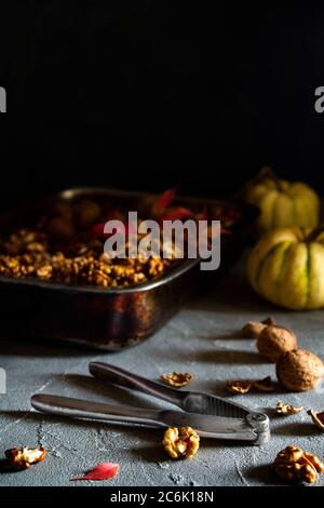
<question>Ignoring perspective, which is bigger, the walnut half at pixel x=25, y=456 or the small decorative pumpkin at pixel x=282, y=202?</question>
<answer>It's the small decorative pumpkin.</answer>
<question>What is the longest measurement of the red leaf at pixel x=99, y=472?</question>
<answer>3.7 centimeters end to end.</answer>
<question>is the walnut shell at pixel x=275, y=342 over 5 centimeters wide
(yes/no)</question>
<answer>No</answer>
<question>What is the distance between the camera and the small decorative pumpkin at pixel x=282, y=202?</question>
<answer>The camera is 131.3 centimeters from the small decorative pumpkin at pixel x=282, y=202.</answer>
